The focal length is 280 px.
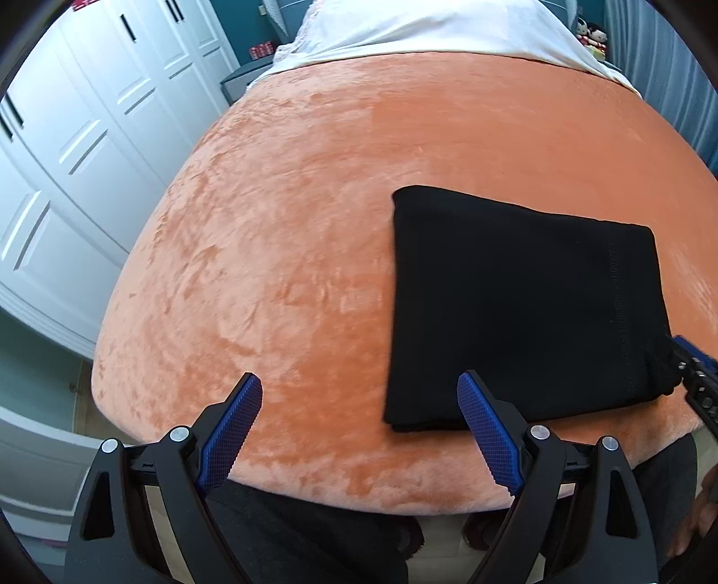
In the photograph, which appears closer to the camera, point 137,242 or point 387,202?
point 387,202

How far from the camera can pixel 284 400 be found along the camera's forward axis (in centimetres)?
22.6

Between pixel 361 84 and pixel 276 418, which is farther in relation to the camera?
pixel 361 84

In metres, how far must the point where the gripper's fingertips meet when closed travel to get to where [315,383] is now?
0.110

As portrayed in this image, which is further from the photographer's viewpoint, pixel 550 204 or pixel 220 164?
pixel 220 164

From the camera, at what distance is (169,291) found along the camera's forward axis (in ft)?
1.053

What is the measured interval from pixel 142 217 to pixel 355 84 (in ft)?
3.331

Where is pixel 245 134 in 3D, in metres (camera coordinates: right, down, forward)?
(-0.265, -0.384, 0.516)

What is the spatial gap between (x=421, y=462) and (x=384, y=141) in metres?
0.422

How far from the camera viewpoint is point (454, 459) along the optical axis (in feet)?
0.588

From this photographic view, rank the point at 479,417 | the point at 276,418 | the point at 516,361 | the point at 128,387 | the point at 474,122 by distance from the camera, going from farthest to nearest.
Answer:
the point at 474,122, the point at 128,387, the point at 276,418, the point at 516,361, the point at 479,417

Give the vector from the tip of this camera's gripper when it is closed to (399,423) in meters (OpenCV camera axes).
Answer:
(0.025, 0.044, 0.038)

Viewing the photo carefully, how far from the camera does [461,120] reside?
1.259 feet

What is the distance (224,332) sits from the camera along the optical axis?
0.271 metres

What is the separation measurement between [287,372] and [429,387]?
12.6cm

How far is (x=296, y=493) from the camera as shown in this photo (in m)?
0.192

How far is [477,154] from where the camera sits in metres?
0.332

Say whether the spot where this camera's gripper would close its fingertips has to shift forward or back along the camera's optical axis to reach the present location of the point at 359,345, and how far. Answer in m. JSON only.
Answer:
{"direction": "forward", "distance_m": 0.106}

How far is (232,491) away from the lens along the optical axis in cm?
20.3

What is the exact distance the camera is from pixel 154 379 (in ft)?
0.852

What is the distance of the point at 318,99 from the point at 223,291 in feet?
1.736

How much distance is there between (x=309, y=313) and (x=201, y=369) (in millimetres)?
134

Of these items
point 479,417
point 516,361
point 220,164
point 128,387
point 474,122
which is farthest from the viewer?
point 220,164

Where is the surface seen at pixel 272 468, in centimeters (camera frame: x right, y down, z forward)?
(-7.7, 14.4, 20.2)

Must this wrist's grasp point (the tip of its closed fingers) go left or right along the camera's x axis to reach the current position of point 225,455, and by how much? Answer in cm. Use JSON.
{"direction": "left", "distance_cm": 4.2}

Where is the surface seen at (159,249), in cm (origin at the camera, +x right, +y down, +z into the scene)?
(-34.1, -8.9, 37.6)

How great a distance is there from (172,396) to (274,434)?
0.138 meters
